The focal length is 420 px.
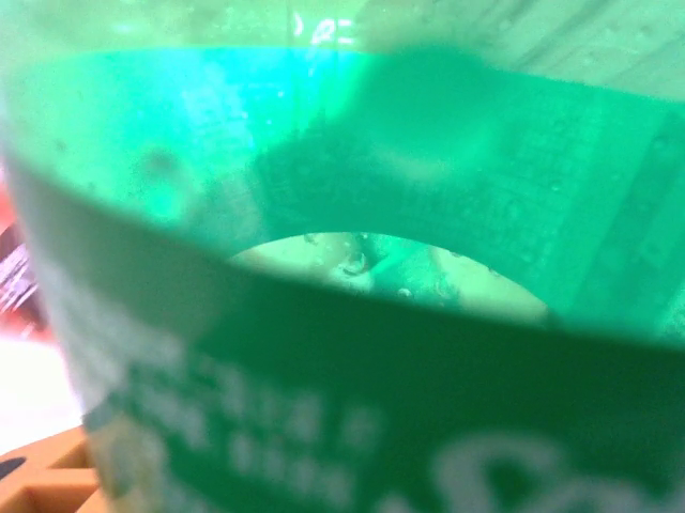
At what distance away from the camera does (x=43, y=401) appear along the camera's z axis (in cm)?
24.2

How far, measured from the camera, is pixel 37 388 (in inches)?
9.58

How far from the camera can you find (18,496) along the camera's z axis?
56mm

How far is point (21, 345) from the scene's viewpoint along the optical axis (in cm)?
24.6

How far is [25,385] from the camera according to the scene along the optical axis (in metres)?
0.241

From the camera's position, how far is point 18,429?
0.685 feet

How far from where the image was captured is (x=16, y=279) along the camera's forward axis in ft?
0.696
